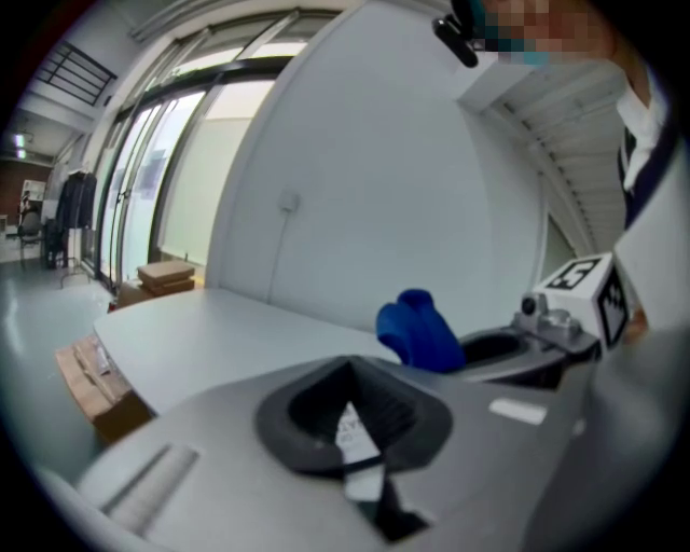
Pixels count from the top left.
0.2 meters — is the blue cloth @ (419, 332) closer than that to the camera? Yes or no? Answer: Yes.
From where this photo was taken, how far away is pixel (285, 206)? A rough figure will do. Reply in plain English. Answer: Pixel (285, 206) has a depth from the camera of 0.71 meters.
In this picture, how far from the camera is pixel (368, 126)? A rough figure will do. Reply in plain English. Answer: The camera sees pixel (368, 126) at a depth of 0.69 meters.
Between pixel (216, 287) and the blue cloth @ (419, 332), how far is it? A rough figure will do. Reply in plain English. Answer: Between the blue cloth @ (419, 332) and pixel (216, 287), the distance is 0.95 meters.
